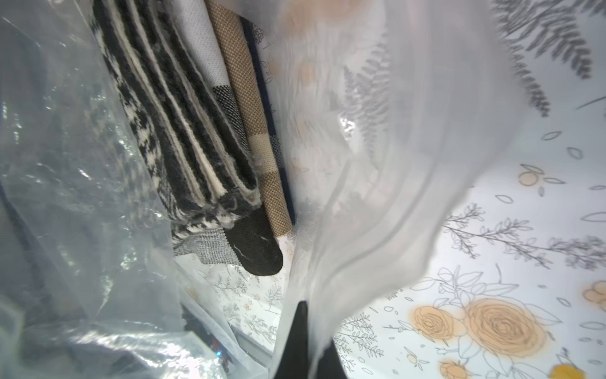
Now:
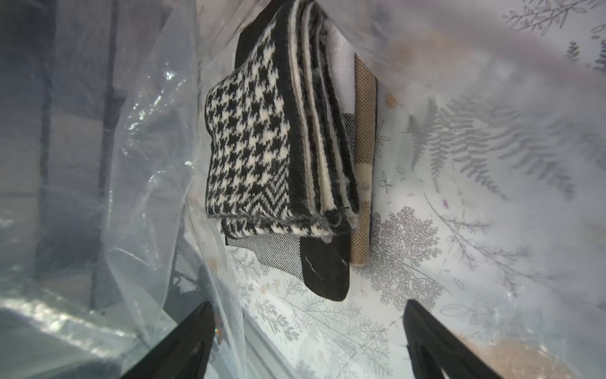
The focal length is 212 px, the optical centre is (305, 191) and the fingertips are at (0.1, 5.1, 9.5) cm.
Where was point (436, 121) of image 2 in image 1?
[355, 91]
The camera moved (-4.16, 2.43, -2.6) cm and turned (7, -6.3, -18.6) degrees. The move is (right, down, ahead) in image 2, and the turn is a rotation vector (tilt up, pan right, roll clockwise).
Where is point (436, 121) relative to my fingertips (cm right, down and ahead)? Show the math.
In image 1: (355, 91)
Lens distortion: small
With the camera's turn undone = (355, 91) rotated by (-7, 6.3, 18.6) degrees = (403, 142)
Disparity in x = 403 - 436 = -33 px
Pixels from centre = 403 - 305 = 98 px
Depth = (focal length × move right - pixels from centre × move ahead) / disparity = (212 × (-4.16) - 98 × (-2.6)) / (-33) = (-881.92 - (-254.8)) / (-33) = -627.12 / (-33) = 19.0 cm
Right of the camera ≈ 11.7 cm
Down from the camera ≈ -5.8 cm
From the fingertips = (right, down, depth) - fingertips = (11.7, -5.8, 19.0) - (0.1, 5.1, 9.5) = (11.6, -10.9, 9.5) cm
Would the fingertips close on that exact spot? no
